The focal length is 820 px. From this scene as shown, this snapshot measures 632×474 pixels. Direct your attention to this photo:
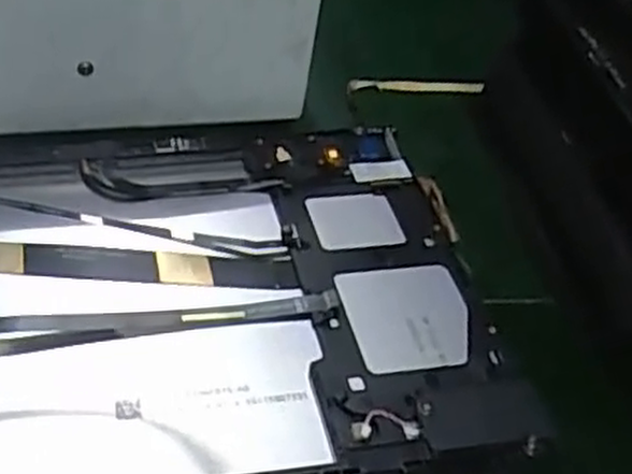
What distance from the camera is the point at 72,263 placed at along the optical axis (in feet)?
0.90

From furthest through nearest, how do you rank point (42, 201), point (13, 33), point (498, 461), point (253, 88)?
point (253, 88) > point (13, 33) > point (42, 201) > point (498, 461)

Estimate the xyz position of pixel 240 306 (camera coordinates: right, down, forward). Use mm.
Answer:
(-26, 23, 275)

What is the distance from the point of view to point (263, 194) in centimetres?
31.3

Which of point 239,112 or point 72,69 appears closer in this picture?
point 72,69

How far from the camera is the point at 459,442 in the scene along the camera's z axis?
0.25m

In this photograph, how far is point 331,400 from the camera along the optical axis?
9.94 inches

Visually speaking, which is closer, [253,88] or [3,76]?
[3,76]

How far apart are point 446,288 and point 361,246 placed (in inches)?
1.26

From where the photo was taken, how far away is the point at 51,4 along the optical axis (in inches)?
13.08

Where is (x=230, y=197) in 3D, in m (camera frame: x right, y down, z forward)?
(-0.033, -0.015, 0.312)

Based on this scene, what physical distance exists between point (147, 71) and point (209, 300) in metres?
0.14

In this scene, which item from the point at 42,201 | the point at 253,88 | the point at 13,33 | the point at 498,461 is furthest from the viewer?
the point at 253,88

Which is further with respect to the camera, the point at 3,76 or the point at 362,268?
the point at 3,76

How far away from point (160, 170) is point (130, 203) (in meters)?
0.02

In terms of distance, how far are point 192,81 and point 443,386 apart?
0.19 meters

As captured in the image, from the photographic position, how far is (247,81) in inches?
15.14

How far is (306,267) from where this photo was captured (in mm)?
290

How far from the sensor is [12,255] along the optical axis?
10.65 inches

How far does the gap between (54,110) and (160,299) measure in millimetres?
148

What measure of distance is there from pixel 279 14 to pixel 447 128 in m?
0.12

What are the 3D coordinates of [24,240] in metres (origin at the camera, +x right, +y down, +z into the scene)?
(-0.102, 0.002, 0.277)

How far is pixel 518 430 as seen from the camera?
0.26 m
